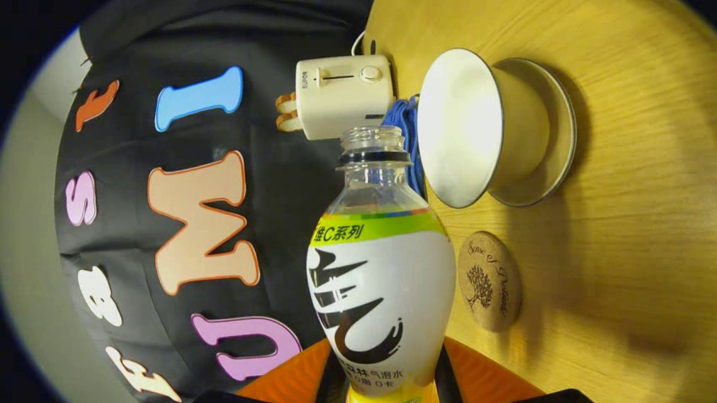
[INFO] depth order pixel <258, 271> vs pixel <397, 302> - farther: Pixel <258, 271>
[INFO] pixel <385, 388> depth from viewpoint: 88 mm
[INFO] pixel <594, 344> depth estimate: 85 mm
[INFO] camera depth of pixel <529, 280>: 148 mm
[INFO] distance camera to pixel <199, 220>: 601 mm
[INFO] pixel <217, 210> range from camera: 609 mm
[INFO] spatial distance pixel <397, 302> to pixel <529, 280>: 123 mm
